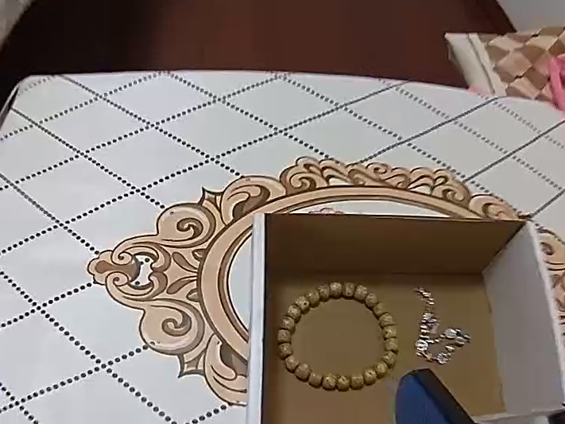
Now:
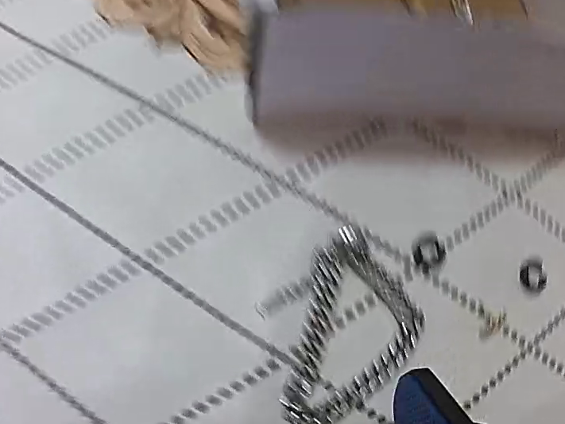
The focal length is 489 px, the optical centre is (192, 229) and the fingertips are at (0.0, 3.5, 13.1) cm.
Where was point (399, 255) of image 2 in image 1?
out of view
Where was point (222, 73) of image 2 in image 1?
[229, 399]
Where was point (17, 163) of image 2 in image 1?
out of view
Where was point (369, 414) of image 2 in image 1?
out of view
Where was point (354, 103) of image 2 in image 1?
out of view
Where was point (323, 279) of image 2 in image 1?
out of view
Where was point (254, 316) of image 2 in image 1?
out of view
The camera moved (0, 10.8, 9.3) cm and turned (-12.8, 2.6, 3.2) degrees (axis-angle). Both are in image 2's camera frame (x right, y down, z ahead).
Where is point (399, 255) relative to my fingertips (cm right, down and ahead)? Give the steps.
In image 1: out of view, so can't triangulate
Depth by eye ≈ 18.0 cm
Right of the camera ≈ 8.1 cm
Down from the camera ≈ 1.0 cm
Offset = (right, down, depth) − fingertips = (8.1, 1.0, 18.0) − (0.0, 3.5, 13.1) = (8.1, -2.5, 4.9) cm
Between the fingers? no
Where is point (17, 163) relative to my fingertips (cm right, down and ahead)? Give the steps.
In image 1: out of view, so can't triangulate
Depth by eye ≈ 20.1 cm
Right of the camera ≈ -7.6 cm
Down from the camera ≈ -2.9 cm
Offset = (right, down, depth) − fingertips = (-7.6, -2.9, 20.1) − (0.0, 3.5, 13.1) = (-7.6, -6.4, 7.0) cm
Between the fingers? no
